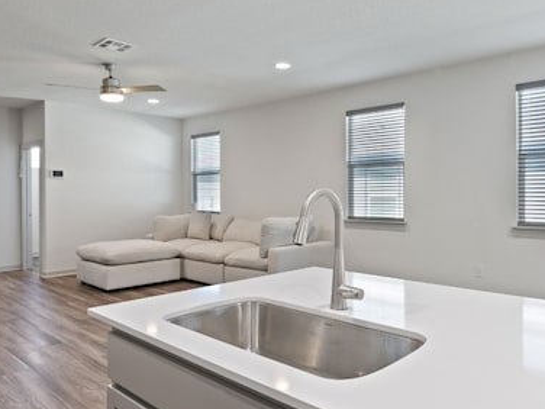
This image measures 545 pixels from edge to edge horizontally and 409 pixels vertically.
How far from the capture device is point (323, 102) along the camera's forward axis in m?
5.90

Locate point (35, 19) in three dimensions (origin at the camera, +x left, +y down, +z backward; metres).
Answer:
(1.70, -1.34, -3.48)

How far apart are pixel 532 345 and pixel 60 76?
534 centimetres

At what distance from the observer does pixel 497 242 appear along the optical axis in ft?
14.0

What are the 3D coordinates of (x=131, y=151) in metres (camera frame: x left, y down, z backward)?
(2.24, -0.85, -7.61)

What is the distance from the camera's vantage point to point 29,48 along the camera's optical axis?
4.20m

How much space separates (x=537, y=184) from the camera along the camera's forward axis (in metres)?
4.06

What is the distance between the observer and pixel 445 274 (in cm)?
466

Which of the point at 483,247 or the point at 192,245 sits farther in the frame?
the point at 192,245

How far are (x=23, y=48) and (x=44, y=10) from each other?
42.1 inches

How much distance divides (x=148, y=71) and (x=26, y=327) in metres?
2.74

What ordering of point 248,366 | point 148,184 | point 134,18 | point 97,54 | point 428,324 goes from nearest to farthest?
point 248,366
point 428,324
point 134,18
point 97,54
point 148,184

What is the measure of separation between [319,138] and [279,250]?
1.64m

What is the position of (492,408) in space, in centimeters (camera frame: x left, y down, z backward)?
(-41, 38, -84)

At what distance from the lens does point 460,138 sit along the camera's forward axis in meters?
4.54

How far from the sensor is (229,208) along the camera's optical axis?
737 cm

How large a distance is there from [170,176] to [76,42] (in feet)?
13.9

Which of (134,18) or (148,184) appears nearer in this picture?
(134,18)

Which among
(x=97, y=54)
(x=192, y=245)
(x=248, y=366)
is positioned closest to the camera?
(x=248, y=366)

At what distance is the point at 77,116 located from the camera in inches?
276

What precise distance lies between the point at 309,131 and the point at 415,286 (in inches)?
174

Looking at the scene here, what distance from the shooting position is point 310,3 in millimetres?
3101

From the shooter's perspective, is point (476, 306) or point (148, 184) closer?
point (476, 306)
